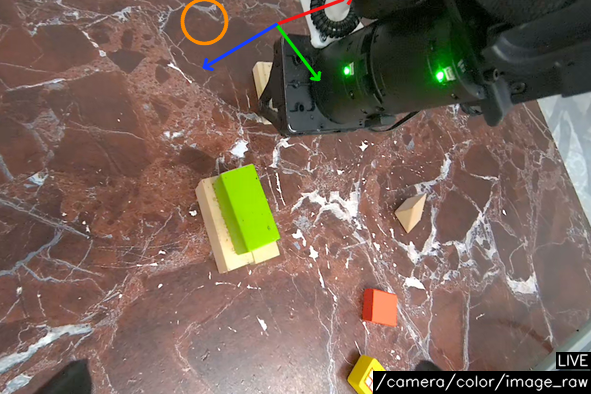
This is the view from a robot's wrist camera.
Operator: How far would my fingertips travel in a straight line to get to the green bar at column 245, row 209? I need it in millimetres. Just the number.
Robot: 158
